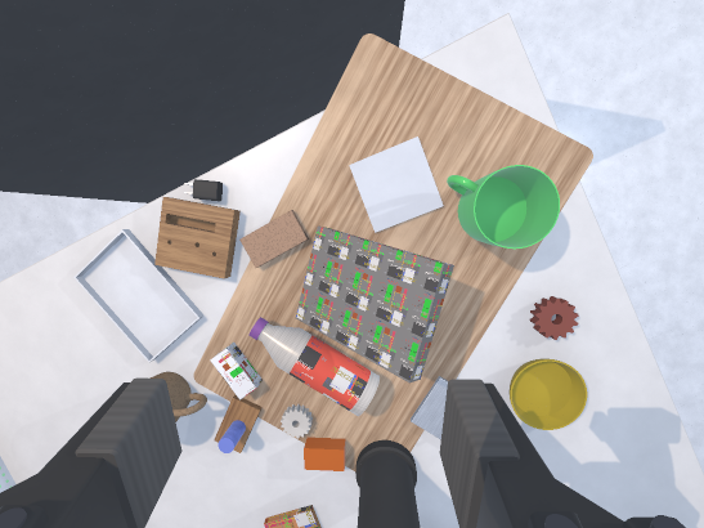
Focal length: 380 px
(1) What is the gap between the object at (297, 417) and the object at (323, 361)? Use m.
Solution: 0.049 meters
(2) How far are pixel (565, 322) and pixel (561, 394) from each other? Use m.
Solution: 0.108 meters
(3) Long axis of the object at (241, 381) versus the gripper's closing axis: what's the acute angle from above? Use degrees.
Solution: 54°
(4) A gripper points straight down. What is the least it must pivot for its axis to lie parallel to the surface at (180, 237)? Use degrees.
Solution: 90°
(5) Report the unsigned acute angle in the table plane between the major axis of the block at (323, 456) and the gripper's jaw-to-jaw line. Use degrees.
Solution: 0°
